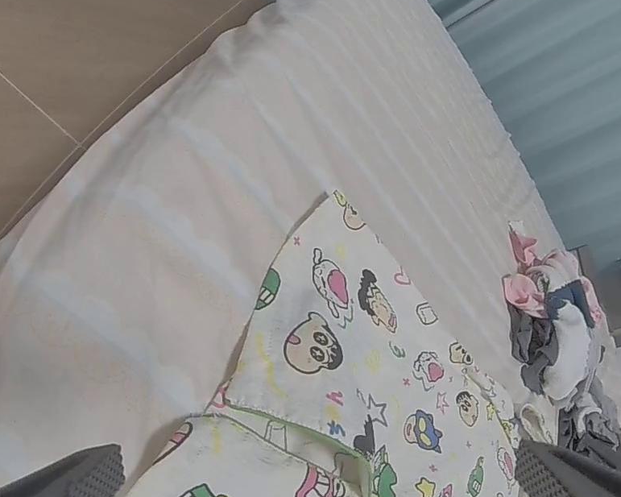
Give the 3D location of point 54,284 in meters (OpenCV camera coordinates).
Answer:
(-0.133, 0.019, 0.197)

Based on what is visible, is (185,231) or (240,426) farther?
(185,231)

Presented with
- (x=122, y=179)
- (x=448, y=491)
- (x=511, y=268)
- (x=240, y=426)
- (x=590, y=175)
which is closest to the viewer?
(x=240, y=426)

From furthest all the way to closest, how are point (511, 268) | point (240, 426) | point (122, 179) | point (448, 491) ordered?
point (511, 268) → point (448, 491) → point (122, 179) → point (240, 426)

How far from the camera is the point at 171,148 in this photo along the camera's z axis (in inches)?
11.16

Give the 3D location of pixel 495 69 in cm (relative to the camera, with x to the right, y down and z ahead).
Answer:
(65.7, -63.6, 133.9)

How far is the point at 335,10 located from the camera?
1.851 ft

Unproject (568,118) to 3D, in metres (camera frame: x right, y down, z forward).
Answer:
(0.977, -0.492, 1.389)

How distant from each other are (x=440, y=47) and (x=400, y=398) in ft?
2.95

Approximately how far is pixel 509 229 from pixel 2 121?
3.188 ft

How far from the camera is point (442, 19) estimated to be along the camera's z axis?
1.24m

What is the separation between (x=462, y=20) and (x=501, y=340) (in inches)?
44.49

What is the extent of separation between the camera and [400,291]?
39.8 centimetres

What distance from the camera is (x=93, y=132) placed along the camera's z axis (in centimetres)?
68.9

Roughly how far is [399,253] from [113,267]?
0.990ft

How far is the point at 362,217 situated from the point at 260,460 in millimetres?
256

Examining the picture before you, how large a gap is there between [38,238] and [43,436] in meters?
0.12

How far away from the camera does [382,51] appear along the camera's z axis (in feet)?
2.06

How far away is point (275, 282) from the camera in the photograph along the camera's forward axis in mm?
297

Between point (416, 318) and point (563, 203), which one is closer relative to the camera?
point (416, 318)

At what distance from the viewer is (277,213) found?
324 mm

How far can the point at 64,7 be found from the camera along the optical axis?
696 mm

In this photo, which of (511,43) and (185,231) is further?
(511,43)
